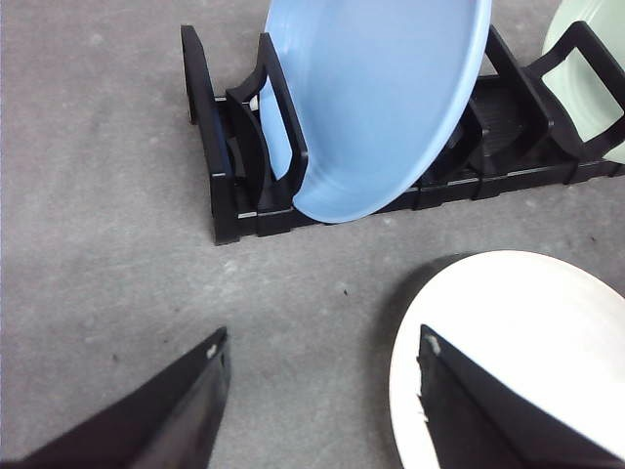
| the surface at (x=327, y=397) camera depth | 10.7 inches. |
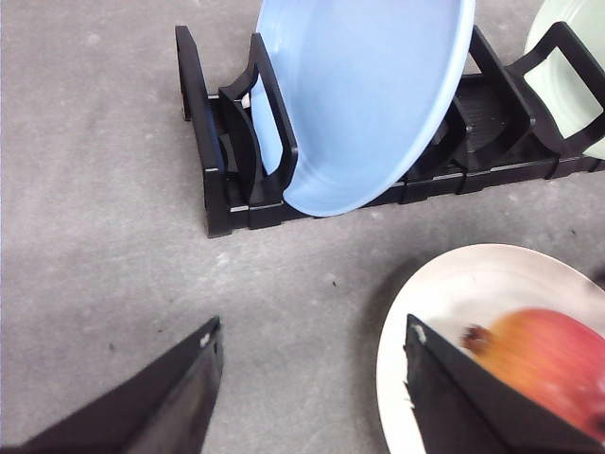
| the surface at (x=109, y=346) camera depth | 10.3 inches. |
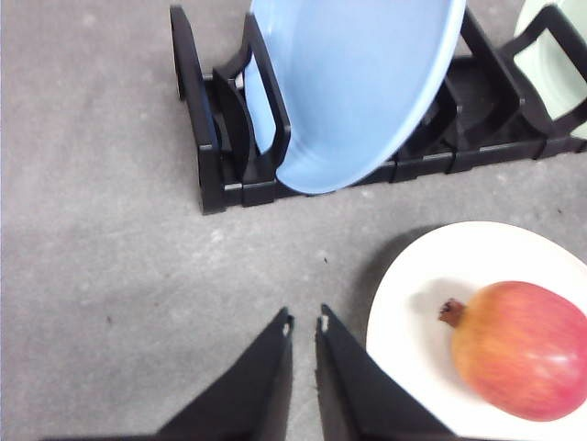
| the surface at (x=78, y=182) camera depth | 11.7 inches. |
